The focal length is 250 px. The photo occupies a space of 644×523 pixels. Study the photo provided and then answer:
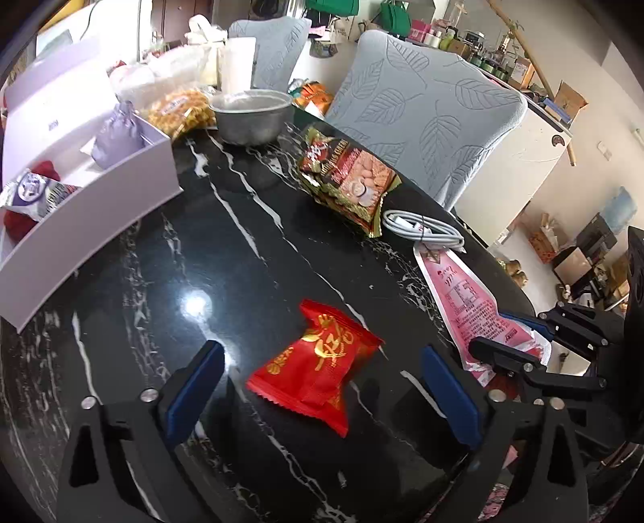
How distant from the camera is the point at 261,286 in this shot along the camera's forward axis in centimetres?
15.9

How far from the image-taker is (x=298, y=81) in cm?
158.5

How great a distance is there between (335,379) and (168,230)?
0.545 feet

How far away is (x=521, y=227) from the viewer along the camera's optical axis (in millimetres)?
1796

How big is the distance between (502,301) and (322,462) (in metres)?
0.211

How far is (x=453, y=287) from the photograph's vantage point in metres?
0.172

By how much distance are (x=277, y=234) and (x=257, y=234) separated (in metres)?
0.015

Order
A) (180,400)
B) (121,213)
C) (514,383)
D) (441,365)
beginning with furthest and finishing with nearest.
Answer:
(121,213) → (514,383) → (441,365) → (180,400)

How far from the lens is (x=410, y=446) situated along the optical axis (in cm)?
11.4

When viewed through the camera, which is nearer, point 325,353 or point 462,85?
point 325,353

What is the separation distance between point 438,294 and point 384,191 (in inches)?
3.64

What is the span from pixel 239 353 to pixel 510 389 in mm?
171

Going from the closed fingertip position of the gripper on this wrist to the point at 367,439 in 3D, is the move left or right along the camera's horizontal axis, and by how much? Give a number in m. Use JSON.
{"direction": "right", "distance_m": 0.027}

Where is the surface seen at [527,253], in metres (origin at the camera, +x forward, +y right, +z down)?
(1.575, 1.777, -0.166)

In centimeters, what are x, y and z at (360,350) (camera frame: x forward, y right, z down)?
(11.9, 2.0, 3.9)

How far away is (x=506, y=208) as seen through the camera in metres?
1.174

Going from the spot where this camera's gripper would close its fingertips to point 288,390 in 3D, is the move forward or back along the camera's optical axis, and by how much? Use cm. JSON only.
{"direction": "back", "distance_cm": 2.4}

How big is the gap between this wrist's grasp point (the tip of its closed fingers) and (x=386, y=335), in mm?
50

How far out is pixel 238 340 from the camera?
13.5 centimetres

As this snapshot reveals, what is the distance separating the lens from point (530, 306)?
0.659 ft

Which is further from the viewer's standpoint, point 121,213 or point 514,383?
point 121,213

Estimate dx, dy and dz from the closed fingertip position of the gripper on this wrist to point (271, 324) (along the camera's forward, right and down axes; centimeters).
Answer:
(1.5, -2.9, -0.3)

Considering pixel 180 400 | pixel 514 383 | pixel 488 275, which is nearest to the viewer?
pixel 180 400

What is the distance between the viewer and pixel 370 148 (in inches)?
19.94

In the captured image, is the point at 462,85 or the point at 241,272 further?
the point at 462,85

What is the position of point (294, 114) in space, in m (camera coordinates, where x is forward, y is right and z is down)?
(0.335, -0.041, -0.251)

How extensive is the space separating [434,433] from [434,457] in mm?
17
